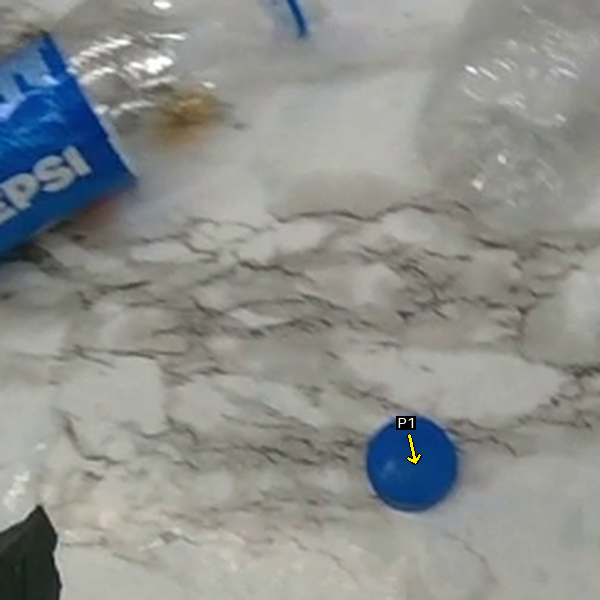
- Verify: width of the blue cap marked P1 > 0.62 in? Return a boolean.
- True
